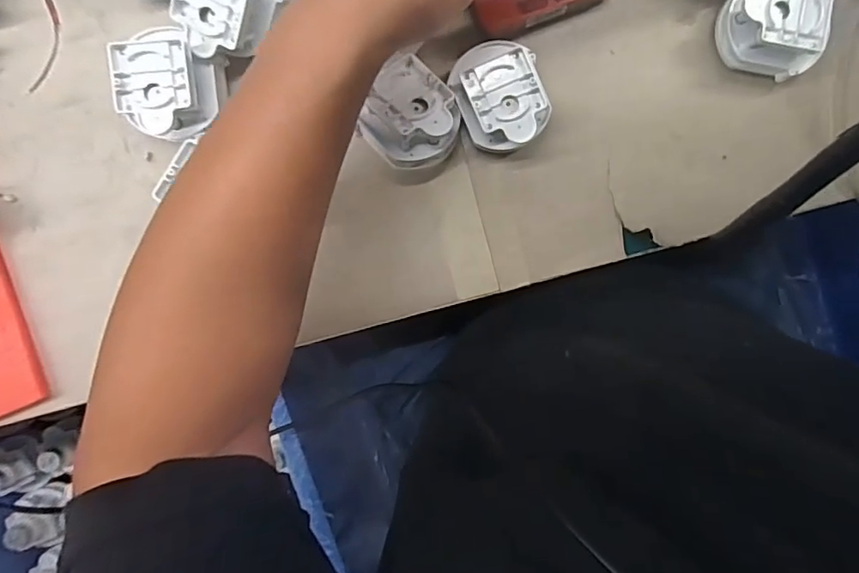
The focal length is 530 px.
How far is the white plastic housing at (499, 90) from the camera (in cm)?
35.4
